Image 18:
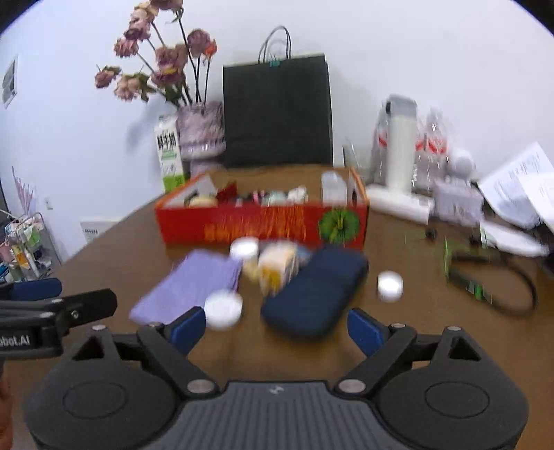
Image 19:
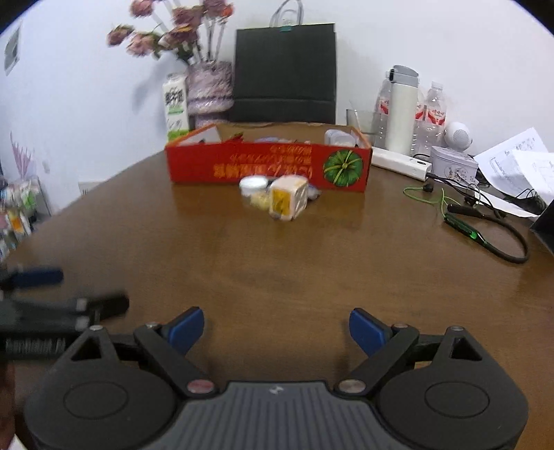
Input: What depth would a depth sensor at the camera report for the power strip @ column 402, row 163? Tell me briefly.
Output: I'd estimate 0.448 meters.
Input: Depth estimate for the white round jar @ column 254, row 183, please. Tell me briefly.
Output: It's 0.360 meters away.
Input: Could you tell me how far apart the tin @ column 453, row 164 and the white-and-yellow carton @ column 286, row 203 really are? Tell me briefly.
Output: Straight line: 0.389 meters.
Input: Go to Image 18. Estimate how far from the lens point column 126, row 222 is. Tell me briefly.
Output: 0.535 meters, roughly.
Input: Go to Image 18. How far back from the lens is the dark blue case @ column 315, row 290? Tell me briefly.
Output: 0.248 meters.
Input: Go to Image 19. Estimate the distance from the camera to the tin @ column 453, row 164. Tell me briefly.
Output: I'd say 0.418 meters.
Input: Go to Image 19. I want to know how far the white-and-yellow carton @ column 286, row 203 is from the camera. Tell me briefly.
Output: Maybe 0.292 meters.
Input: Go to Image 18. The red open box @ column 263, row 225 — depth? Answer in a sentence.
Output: The red open box @ column 263, row 225 sits about 0.361 meters away.
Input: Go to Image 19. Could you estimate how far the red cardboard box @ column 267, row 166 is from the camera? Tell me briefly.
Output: Roughly 0.371 meters.
